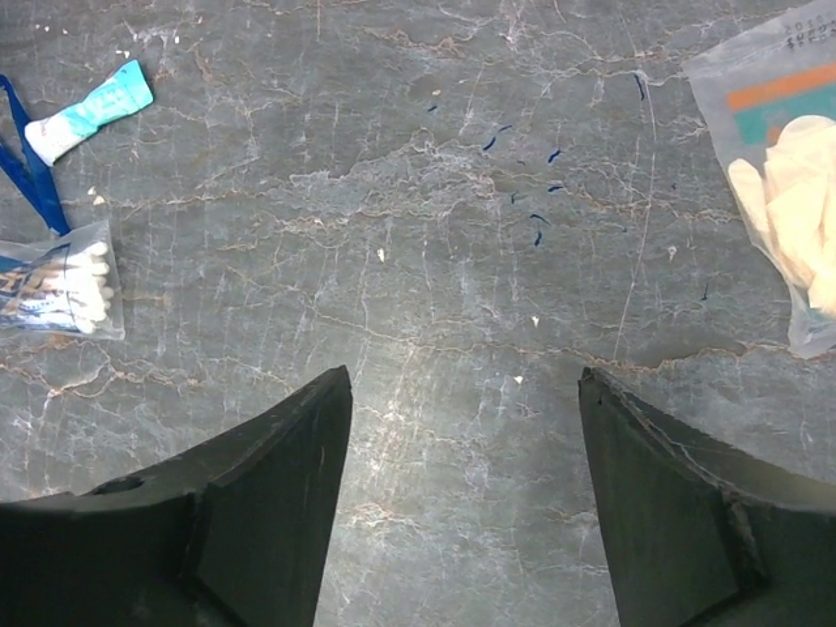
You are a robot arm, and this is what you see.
remaining gripper advance to the cotton swab pack @ <1, 284>? No need to be exact. Answer: 102 mm
I'm aiming for the cotton swab pack @ <1, 284>: left or right from here? Answer: left
